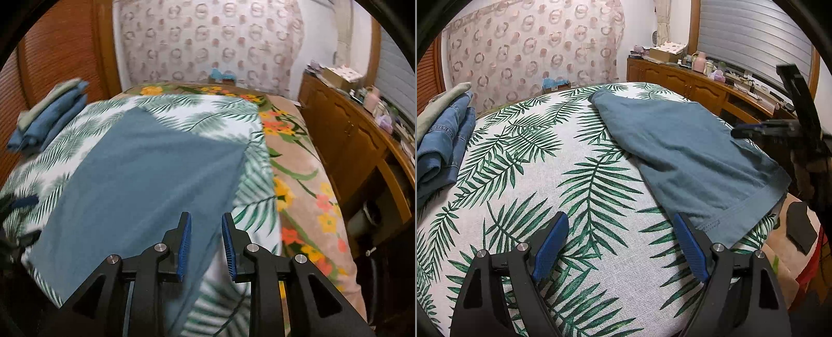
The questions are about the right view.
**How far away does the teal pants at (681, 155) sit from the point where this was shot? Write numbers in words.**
Seven inches

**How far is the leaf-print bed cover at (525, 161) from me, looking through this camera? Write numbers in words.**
Seven inches

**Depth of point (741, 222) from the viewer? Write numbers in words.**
Four inches

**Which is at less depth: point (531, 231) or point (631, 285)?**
Point (631, 285)

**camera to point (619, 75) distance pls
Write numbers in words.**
Seventy-five inches

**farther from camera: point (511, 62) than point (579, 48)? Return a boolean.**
False

